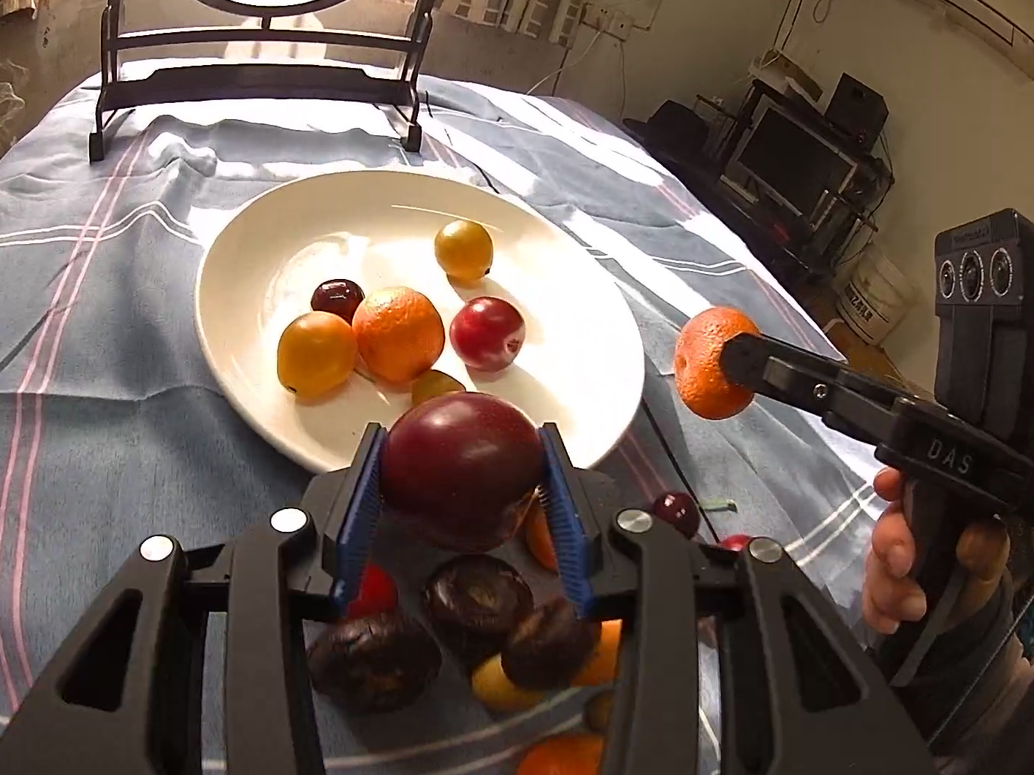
(1) Sharing only one half of the picture, left or right, which half would mostly show the black stand at (261, 80)?
Solution: left
(2) Rotating the image by a full turn, which half holds the black stand at (261, 80), right or left?
Solution: left
(3) If you ran a tape measure from the lens to each object, which of the yellow fruit at (317, 354) or the dark red plum would give the larger reading?
Solution: the yellow fruit
(4) If a sonar at the camera pinged, whose echo would come back first, the dark red plum or the yellow fruit at (317, 354)?
Solution: the dark red plum
